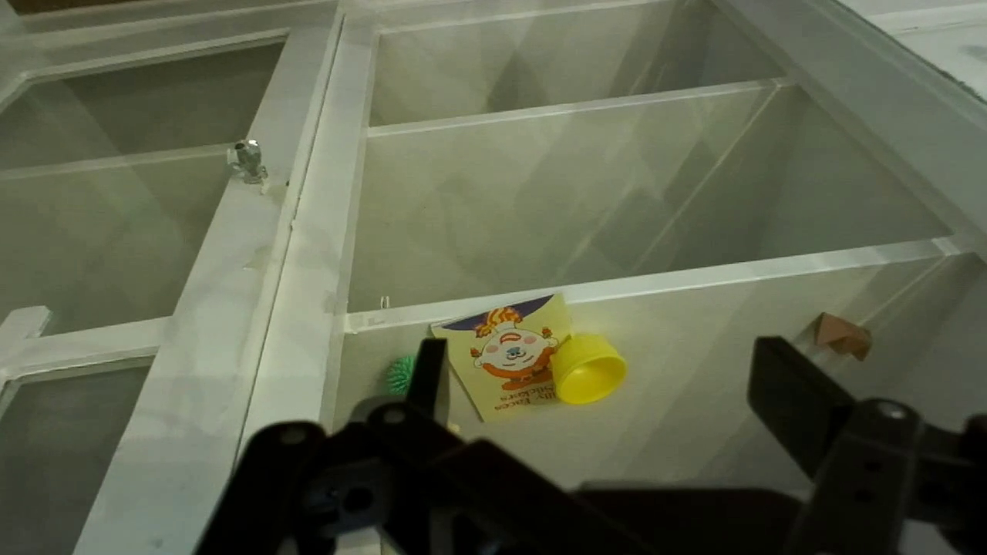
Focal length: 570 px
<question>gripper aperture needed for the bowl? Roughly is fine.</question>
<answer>6cm</answer>
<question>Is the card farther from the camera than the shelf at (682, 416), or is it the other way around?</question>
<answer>the shelf</answer>
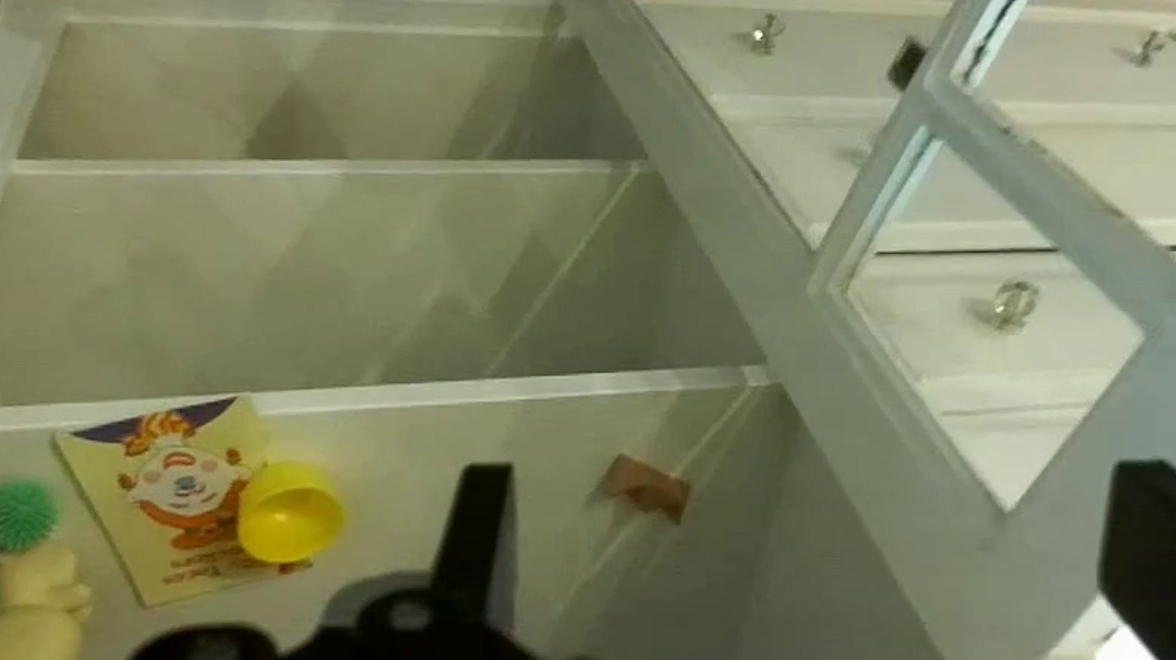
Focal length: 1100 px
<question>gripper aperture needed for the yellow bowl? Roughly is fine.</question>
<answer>6cm</answer>
